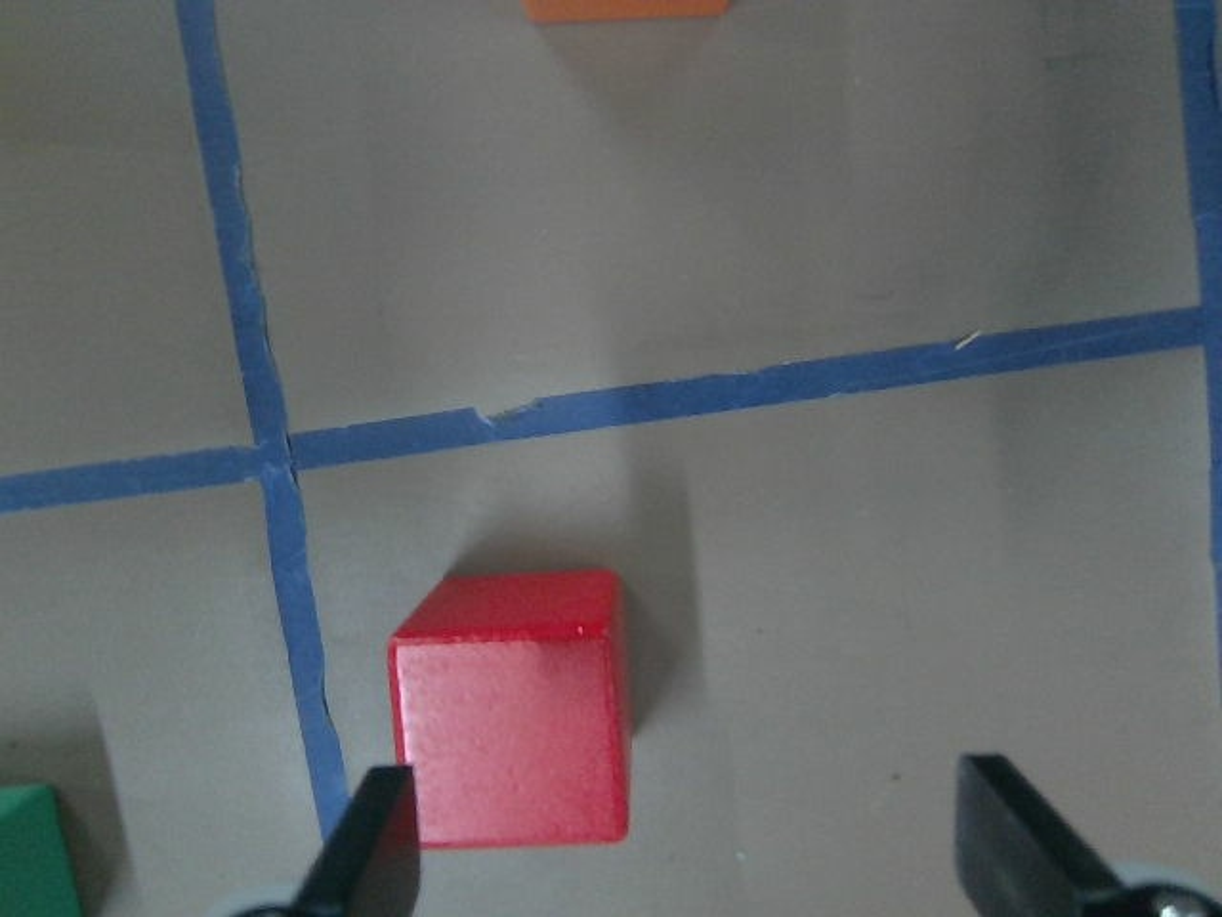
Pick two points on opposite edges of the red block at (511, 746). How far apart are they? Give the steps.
Actual size ~ 6.5 cm
Edge pixels: (503, 575), (516, 844)
Size in pixels = sqrt((516 - 503)**2 + (844 - 575)**2) = 269 px
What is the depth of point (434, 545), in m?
0.235
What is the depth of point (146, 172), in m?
0.226
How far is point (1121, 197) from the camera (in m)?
0.219
